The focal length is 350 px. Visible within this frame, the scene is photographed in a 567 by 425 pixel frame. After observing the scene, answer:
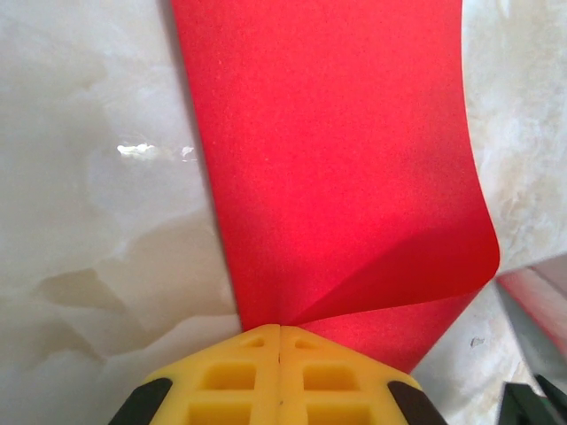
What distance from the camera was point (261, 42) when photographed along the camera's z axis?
0.075 m

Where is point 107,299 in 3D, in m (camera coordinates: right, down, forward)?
(-0.034, 0.017, 0.069)

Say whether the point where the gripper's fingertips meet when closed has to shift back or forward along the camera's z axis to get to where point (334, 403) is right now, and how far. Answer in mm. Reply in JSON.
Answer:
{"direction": "back", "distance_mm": 36}

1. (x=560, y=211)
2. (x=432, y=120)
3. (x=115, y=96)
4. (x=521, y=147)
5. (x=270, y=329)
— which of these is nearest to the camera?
(x=115, y=96)

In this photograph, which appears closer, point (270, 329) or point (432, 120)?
point (270, 329)

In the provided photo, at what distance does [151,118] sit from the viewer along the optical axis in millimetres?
66

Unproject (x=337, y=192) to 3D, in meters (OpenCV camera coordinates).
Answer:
(0.017, -0.006, 0.096)

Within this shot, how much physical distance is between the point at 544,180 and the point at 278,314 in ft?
0.537

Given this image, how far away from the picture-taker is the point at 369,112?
0.317ft

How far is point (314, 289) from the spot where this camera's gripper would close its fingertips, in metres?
0.017

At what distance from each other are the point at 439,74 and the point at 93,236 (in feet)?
0.356

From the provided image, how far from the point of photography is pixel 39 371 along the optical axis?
6.5 cm

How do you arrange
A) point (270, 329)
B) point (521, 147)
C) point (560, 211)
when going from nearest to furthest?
1. point (270, 329)
2. point (521, 147)
3. point (560, 211)

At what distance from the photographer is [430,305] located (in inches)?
5.15

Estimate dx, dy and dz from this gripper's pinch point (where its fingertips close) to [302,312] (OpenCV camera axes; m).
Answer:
(0.006, -0.007, 0.003)

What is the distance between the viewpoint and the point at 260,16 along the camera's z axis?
0.073 meters

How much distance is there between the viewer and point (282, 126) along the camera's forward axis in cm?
8.2

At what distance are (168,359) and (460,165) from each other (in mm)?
115

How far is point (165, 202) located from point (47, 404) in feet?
0.148

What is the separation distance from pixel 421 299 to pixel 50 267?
11.5 centimetres

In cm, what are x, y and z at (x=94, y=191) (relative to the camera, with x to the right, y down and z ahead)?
(-3.4, -0.4, 6.3)

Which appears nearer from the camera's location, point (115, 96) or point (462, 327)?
point (115, 96)

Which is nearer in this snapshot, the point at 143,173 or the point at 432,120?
the point at 143,173

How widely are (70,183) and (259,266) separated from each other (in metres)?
0.045

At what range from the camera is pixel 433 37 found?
0.341 feet

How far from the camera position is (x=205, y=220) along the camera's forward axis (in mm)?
77

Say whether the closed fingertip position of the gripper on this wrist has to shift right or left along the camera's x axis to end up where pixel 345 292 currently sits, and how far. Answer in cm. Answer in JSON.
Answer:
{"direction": "right", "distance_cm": 1.9}
